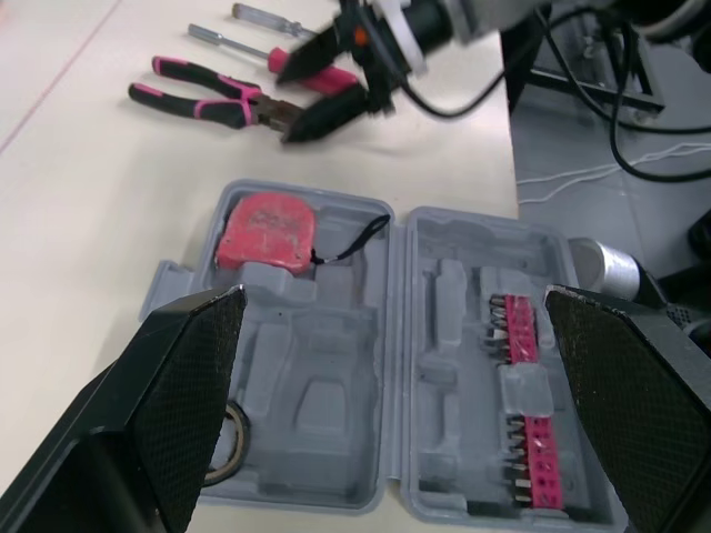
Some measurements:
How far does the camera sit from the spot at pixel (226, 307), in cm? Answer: I'd estimate 8.9 centimetres.
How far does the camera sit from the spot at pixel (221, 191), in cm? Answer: I'd estimate 33.1 centimetres.
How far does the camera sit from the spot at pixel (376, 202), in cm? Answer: I'd estimate 31.3 centimetres.
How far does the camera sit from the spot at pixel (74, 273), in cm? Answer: I'd estimate 28.1 centimetres.
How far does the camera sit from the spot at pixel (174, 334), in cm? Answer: I'd estimate 6.9 centimetres.
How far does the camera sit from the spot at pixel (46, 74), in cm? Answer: I'd estimate 38.2 centimetres.
